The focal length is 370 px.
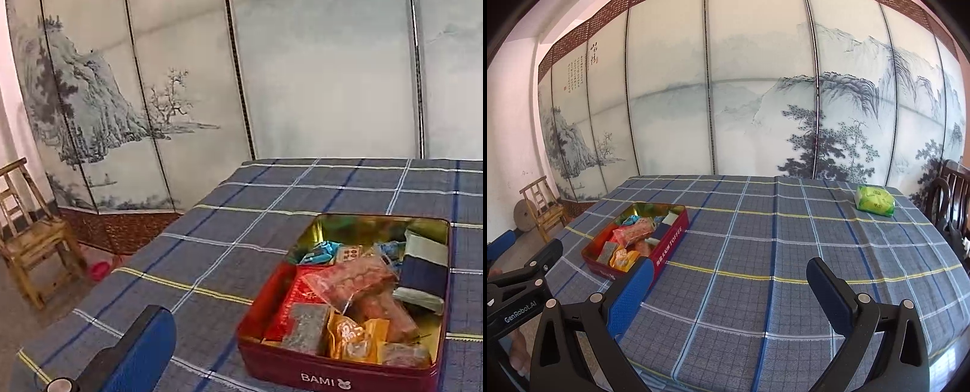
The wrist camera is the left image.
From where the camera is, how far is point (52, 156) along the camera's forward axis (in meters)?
1.814

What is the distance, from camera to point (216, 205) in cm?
71.7

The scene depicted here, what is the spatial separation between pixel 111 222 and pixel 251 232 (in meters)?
1.369

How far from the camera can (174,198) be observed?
1515 millimetres

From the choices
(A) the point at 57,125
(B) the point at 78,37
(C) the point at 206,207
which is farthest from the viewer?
(A) the point at 57,125

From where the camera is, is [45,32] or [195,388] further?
[45,32]

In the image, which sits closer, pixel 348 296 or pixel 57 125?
pixel 348 296

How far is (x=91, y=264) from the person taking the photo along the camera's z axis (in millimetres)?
1951

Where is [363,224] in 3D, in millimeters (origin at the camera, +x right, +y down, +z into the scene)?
(156, 37, 454)

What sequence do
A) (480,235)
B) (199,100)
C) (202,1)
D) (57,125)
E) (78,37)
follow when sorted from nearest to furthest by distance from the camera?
(480,235), (202,1), (199,100), (78,37), (57,125)

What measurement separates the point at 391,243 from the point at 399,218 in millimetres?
35

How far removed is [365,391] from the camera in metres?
0.255

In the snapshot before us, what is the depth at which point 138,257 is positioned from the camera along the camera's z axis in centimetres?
58.6

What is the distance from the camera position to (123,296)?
493 mm

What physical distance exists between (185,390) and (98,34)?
140.7 cm

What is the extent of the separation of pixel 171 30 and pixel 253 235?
867 mm

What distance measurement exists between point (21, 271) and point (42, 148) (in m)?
0.668

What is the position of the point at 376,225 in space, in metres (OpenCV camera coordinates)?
(0.171, 0.038, 0.446)

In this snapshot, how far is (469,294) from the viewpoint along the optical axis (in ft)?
1.093

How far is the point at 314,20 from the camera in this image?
2.799 ft

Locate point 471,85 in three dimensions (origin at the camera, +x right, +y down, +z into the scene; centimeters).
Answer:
(52.4, -27.0, 71.2)

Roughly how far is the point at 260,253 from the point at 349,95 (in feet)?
1.839

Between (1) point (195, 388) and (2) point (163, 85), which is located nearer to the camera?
(1) point (195, 388)
